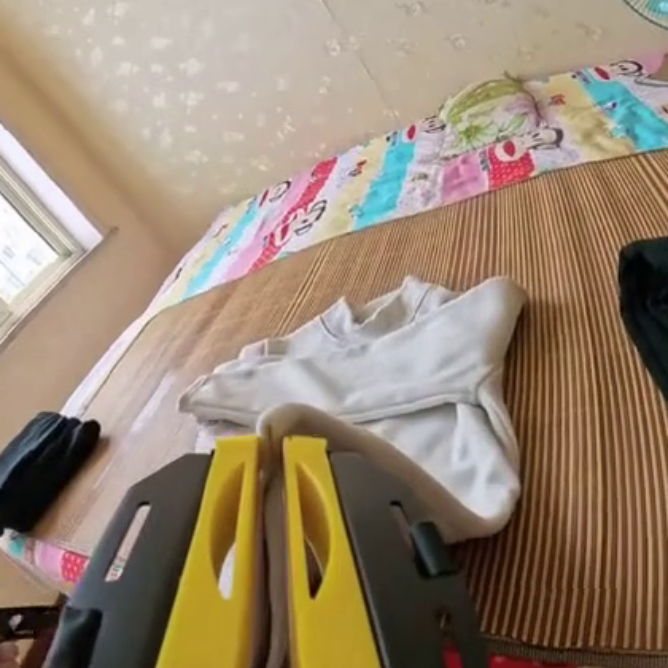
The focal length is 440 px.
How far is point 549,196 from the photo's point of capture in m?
0.740

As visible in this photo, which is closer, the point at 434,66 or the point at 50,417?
the point at 50,417

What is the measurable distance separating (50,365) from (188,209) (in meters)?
1.000

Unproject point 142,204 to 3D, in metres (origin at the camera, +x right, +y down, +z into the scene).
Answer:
(-0.950, -0.707, 2.150)

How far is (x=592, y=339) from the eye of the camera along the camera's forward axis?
1.510 ft

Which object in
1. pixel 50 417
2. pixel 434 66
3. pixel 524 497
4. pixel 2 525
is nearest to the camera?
pixel 524 497

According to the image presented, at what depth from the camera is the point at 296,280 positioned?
982 millimetres

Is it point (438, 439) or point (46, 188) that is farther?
point (46, 188)

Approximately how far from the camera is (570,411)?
1.331ft

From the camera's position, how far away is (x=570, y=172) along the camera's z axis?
78.1 cm

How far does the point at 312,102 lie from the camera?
163.6 centimetres

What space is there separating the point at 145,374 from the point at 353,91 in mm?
1249

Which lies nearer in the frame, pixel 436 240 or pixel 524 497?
pixel 524 497

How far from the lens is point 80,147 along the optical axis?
1.963 meters

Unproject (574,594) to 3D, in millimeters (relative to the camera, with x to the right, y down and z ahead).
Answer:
(189, 178, 270)

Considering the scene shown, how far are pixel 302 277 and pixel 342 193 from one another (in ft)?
1.551

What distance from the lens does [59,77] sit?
1740 millimetres

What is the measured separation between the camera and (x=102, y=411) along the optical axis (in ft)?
3.402

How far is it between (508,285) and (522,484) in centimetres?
24.2

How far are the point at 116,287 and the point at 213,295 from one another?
3.367ft

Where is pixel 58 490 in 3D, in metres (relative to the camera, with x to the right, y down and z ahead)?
(-0.606, 0.321, 0.805)

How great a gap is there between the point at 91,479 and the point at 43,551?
17.9 centimetres

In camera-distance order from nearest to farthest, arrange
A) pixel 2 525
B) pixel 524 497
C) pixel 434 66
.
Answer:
pixel 524 497 → pixel 2 525 → pixel 434 66
